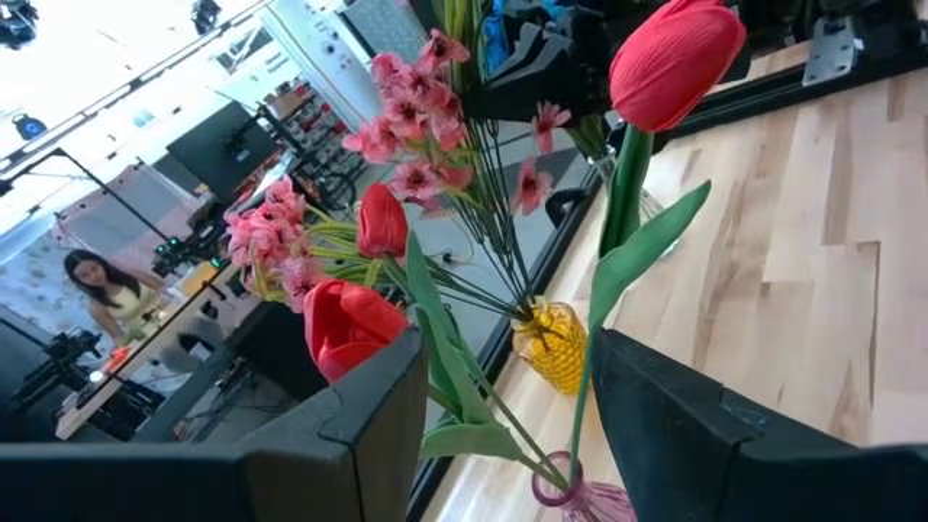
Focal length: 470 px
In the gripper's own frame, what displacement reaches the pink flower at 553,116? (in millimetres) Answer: 46 to the right / 42 up / 235 forward
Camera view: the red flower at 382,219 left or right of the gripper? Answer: left
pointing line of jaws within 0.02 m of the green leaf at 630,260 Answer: no
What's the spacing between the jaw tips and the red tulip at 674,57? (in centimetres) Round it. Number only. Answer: 10
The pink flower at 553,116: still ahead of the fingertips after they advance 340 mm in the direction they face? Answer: no
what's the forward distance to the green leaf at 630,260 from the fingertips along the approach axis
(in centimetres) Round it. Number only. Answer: 8
